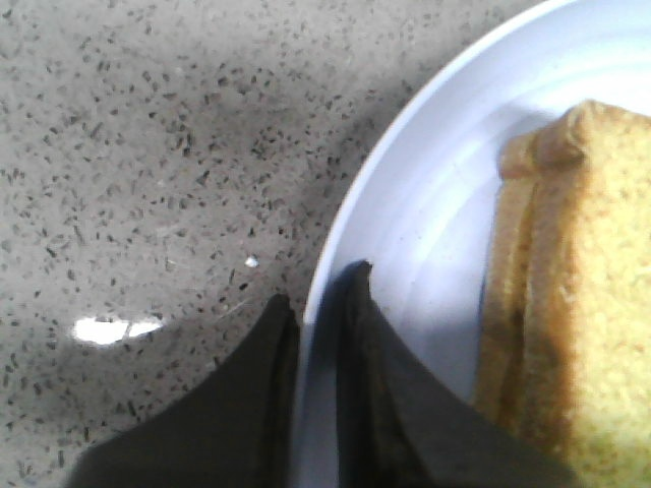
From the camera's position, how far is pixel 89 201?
132 millimetres

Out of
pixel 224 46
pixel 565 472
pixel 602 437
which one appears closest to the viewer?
pixel 565 472

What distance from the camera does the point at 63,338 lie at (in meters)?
0.130

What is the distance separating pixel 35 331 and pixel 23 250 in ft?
0.069

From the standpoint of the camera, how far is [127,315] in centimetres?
13.2

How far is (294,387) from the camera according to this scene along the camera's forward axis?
0.351ft

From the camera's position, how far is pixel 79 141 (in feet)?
0.436

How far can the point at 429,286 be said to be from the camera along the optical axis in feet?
0.479

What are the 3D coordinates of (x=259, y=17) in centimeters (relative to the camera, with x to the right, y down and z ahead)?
(-1.9, -5.7, 14.0)

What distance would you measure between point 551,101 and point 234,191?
9.5 centimetres

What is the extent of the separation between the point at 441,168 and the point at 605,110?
42 mm

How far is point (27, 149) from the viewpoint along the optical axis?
131 millimetres

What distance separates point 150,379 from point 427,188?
0.091 m

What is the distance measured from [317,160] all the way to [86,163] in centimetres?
6.1

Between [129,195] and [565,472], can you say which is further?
[129,195]

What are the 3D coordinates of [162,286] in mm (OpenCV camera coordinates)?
(-44, 17, 133)

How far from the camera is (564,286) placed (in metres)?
0.117

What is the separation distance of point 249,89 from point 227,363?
0.080 m

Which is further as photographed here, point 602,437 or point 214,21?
point 214,21

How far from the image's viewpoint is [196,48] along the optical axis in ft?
0.451

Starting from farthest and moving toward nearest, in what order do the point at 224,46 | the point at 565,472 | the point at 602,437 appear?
the point at 224,46, the point at 602,437, the point at 565,472

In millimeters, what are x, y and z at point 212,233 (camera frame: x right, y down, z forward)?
(-31, 3, 135)

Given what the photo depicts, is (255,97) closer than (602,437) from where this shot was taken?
No
